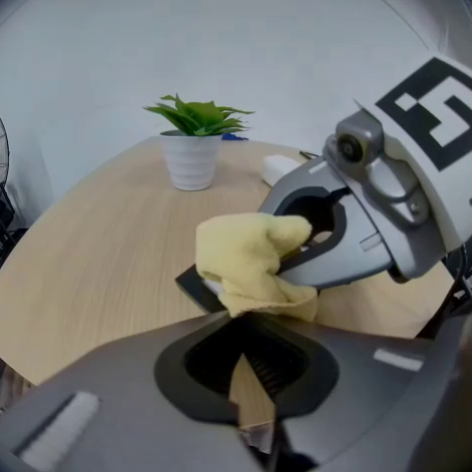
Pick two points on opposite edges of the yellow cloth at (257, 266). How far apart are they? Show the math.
Physical size ≈ 5.3 cm
Edges: (257, 213), (257, 310)
Size in the image = 310 - 213 = 97 px
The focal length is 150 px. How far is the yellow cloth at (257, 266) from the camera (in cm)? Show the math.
Depth = focal length * physical size / size in the image = 150 * 5.3 / 97 = 8.2 cm
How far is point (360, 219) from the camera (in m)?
0.069
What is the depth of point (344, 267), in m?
0.071
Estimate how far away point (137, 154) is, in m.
0.420
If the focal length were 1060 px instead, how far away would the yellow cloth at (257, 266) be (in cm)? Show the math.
Depth = focal length * physical size / size in the image = 1060 * 5.3 / 97 = 57.9 cm
